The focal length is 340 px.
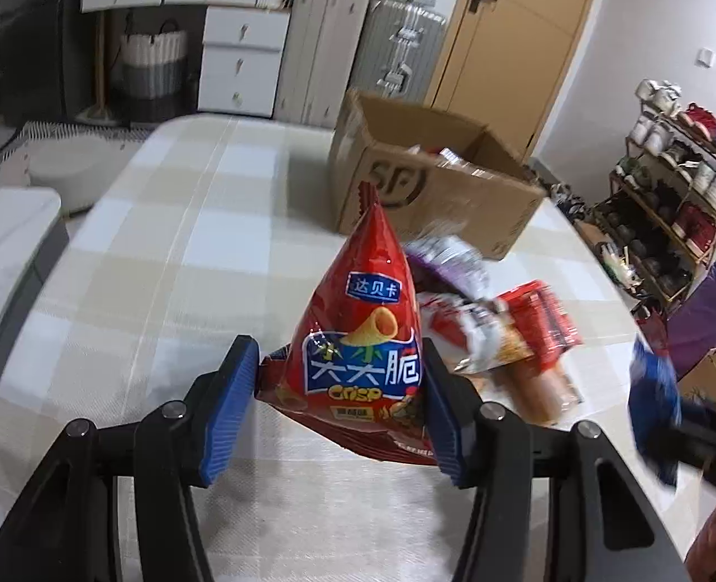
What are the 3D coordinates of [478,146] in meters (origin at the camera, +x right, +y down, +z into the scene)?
(0.189, -0.216, 0.473)

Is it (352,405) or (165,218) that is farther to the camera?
(165,218)

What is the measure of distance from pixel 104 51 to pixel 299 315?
192.8 centimetres

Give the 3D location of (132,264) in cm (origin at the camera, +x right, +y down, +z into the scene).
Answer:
(-20.6, -2.0, 26.7)

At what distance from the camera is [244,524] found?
170 mm

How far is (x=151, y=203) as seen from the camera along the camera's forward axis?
1.070 feet

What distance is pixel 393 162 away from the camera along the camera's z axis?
31.8 centimetres

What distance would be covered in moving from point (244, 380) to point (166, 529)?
0.218ft

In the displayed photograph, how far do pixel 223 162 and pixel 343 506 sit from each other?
0.420 m

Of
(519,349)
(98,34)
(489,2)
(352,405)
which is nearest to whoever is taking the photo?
(352,405)

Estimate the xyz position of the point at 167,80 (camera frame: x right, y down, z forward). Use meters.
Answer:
(-0.951, -1.041, 1.298)

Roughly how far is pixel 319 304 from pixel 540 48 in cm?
270.6

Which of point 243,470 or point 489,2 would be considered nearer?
point 243,470

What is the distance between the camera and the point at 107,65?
1188 millimetres

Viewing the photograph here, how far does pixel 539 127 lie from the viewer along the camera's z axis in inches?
92.26

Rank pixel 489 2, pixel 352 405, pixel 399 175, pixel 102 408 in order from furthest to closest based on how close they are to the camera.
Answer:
pixel 489 2, pixel 399 175, pixel 102 408, pixel 352 405

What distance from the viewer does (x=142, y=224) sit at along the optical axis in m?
0.302

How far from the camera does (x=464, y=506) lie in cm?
21.5

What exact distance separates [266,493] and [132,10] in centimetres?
199.0

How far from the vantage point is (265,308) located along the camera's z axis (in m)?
0.286

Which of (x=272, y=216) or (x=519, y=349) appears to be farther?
(x=272, y=216)

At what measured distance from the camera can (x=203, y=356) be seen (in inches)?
9.38

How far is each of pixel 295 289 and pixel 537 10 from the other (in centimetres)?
257.7
